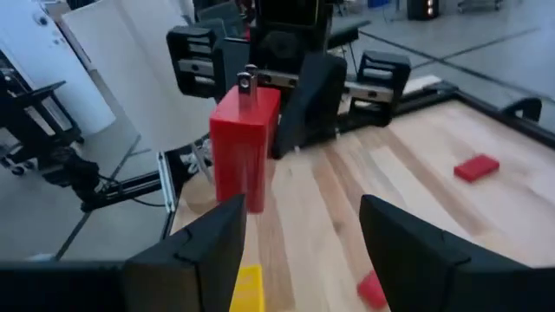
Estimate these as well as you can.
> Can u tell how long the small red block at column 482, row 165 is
Around 6.8 centimetres, longest side.
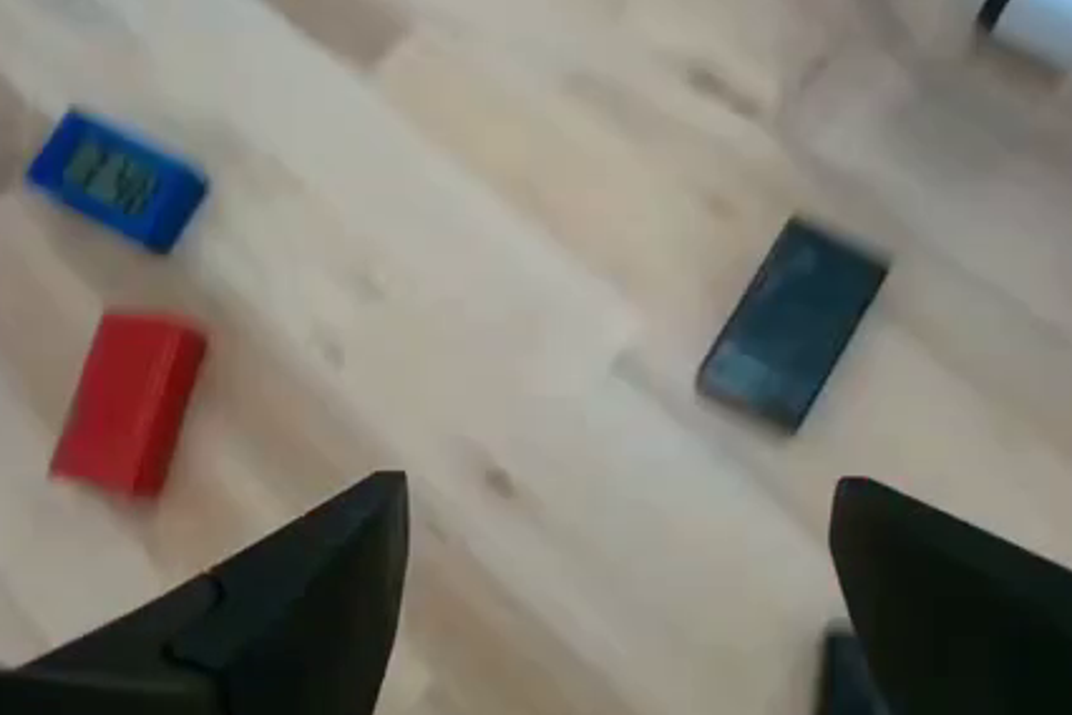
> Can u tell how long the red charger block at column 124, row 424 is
Around 6.0 centimetres, longest side.
